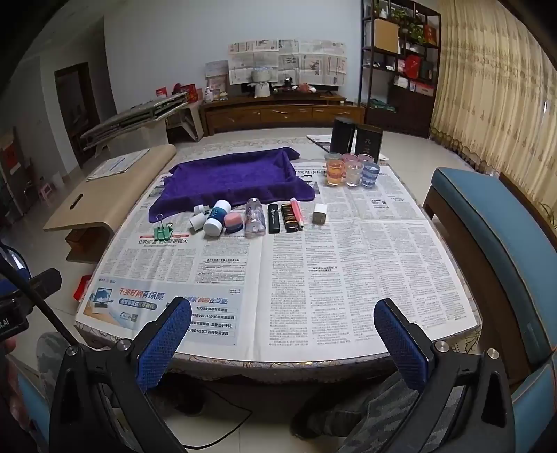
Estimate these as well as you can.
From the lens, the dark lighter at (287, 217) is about 0.42 meters away.
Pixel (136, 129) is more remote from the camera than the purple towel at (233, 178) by 0.65 meters.
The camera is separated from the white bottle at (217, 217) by 0.40 meters.
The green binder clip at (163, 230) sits 0.40 meters from the camera.
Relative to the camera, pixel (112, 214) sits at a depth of 0.43 meters.
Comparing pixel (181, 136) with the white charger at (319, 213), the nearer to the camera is the white charger at (319, 213).
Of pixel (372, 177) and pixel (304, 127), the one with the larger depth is pixel (304, 127).
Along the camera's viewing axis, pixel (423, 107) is 1.92 meters out.
